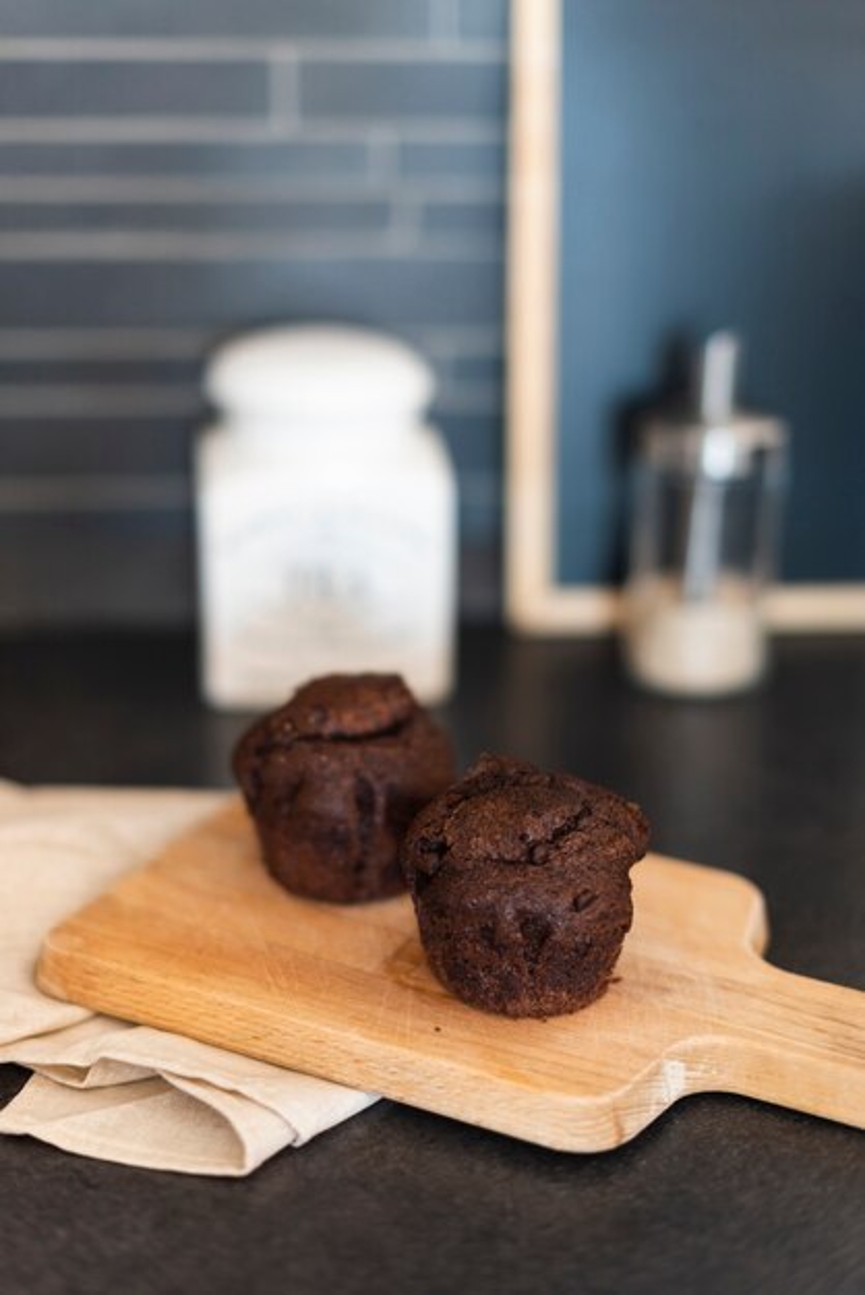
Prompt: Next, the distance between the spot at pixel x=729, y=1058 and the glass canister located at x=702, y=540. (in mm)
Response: roughly 382 mm

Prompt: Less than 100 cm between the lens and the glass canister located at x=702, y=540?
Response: No

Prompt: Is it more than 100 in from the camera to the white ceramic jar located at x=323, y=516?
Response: No

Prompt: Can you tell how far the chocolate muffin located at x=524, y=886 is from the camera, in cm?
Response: 99.2 cm from the camera.

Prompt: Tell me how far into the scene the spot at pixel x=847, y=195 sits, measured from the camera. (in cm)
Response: It's roughly 133.8 cm from the lens.

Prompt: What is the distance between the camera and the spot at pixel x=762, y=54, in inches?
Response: About 51.8 in from the camera.

